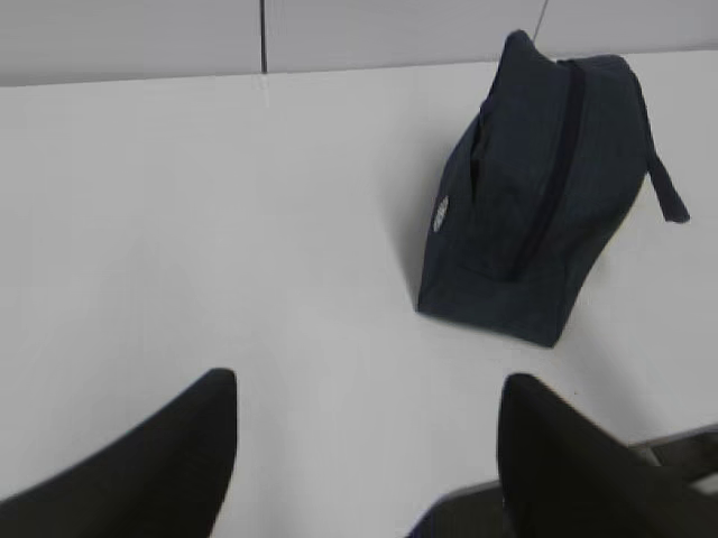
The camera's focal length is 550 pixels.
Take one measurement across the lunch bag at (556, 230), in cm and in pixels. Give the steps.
Physical size ≈ 22.8 cm
Endpoints: (527, 341), (603, 55)
Size in the image = √((603 − 527)² + (341 − 55)²) = 296 px
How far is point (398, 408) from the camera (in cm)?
40.4
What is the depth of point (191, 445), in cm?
8.9
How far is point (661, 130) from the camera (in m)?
0.695
